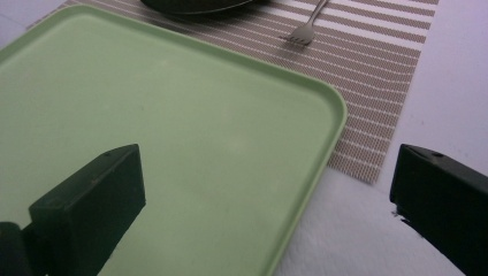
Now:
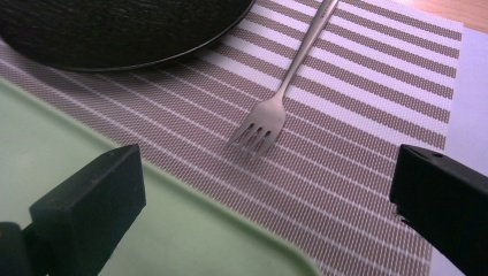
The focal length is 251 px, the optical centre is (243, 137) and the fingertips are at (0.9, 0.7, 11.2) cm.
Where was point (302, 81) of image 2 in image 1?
[324, 15]
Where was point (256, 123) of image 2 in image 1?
[295, 36]
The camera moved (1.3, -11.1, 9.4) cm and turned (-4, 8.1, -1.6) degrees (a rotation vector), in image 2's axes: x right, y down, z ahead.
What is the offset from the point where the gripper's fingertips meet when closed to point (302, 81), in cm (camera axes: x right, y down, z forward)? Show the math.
In image 1: (324, 15)
Lens distortion: small
With the camera's turn undone = (324, 15) rotated by (4, -8.1, 1.6) degrees = (292, -1)
Disparity in y = -1 - 81 = -82 px
Pixels from centre = -1 - 137 = -138 px
Depth = (focal length * move down - pixels from centre * move ahead) / disparity = (251 * (-11.1) - (-138) * 9.4) / (-82) = (-2786.1 - (-1297.2)) / (-82) = -1488.9 / (-82) = 18.2 cm
Right of the camera = (x - centre x) * depth / focal length = (302 - 243) * 18.2 / 251 = 4.3 cm
Down from the camera = (y - centre y) * depth / focal length = (81 - 137) * 18.2 / 251 = -4.1 cm
From the fingertips = (right, down, depth) - fingertips = (4.3, -4.1, 18.2) - (0.9, 0.7, 11.2) = (3.4, -4.8, 7.0) cm
Between the fingers? no
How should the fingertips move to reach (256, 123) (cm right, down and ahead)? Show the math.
In image 1: (295, 36)
Lens distortion: small
With the camera's turn undone = (295, 36) rotated by (4, -8.1, 1.6) degrees = (263, 18)
Disparity in y = 18 - 123 = -105 px
Pixels from centre = 18 - 137 = -119 px
Depth = (focal length * move down - pixels from centre * move ahead) / disparity = (251 * (-11.1) - (-119) * 9.4) / (-105) = (-2786.1 - (-1118.6)) / (-105) = -1667.5 / (-105) = 15.9 cm
Right of the camera = (x - centre x) * depth / focal length = (256 - 243) * 15.9 / 251 = 0.8 cm
Down from the camera = (y - centre y) * depth / focal length = (123 - 137) * 15.9 / 251 = -0.9 cm
From the fingertips = (right, down, depth) - fingertips = (0.8, -0.9, 15.9) - (0.9, 0.7, 11.2) = (-0.1, -1.6, 4.7) cm
Between the fingers? no
